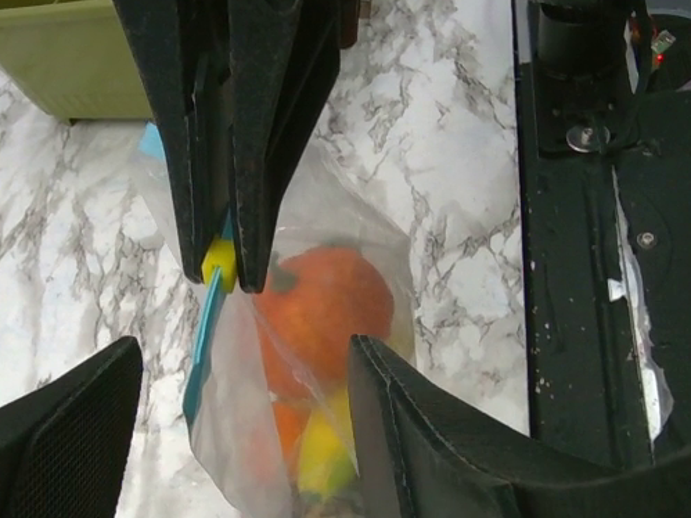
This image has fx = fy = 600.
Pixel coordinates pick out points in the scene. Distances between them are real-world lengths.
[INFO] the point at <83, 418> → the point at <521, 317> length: 35.8 centimeters.
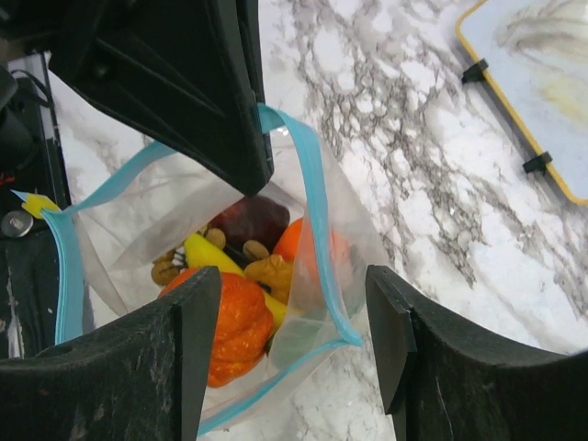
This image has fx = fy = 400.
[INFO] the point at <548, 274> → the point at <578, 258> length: 4.6 centimeters.
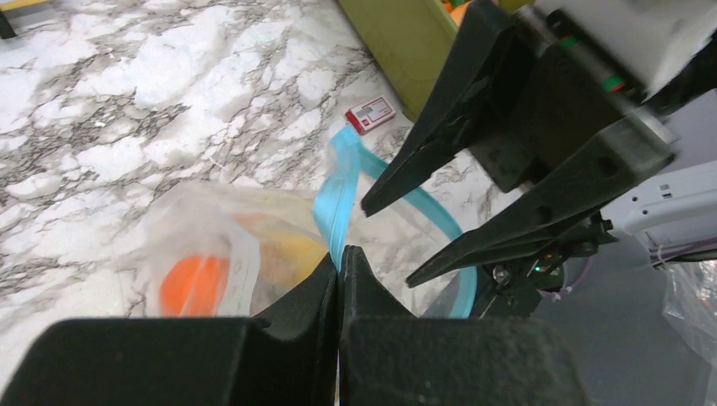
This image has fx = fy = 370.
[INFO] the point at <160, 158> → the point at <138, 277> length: 12.7 centimeters.
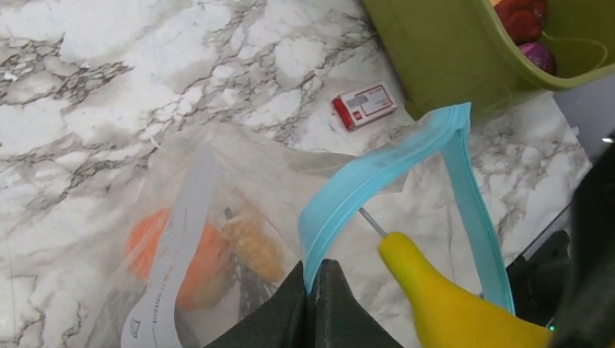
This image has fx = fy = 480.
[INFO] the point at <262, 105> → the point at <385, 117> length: 15.0 centimeters.
